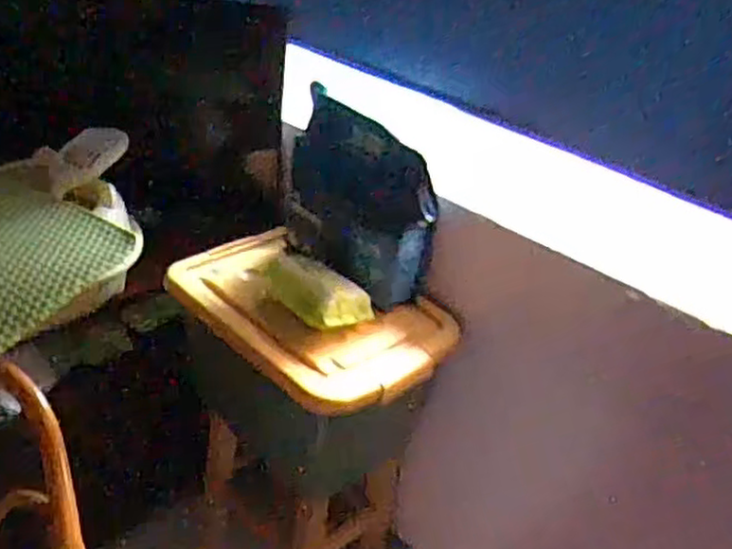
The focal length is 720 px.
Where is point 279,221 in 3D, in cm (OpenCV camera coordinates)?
(-16.5, -10.0, 137.6)

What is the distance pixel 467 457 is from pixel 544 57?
70.4 cm

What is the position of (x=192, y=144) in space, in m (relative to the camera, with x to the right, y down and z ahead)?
(-0.327, -0.245, 1.347)

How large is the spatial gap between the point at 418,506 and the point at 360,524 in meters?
0.144

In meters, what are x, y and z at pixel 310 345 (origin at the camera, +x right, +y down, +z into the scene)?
(-0.084, 0.107, 1.081)

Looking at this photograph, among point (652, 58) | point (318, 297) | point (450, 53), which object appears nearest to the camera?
point (652, 58)

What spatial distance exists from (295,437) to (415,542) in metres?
0.318

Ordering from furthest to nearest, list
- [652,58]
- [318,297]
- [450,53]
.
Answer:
[450,53] → [318,297] → [652,58]

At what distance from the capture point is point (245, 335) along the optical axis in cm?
110.1

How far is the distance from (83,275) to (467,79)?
692mm

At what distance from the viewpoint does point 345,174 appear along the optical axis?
1141mm

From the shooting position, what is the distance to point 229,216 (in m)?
1.388

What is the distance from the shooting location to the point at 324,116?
115.1 cm

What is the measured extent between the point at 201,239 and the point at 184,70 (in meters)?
0.320

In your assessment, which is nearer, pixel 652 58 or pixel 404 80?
pixel 652 58

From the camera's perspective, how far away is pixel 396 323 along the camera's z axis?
1.171 metres

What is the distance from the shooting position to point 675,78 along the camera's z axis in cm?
91.2

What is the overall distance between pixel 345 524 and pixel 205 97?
35.29 inches

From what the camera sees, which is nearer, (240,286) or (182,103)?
(240,286)

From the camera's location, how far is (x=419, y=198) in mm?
1097

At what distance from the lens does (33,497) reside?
0.986 m

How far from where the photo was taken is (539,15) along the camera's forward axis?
1055 mm
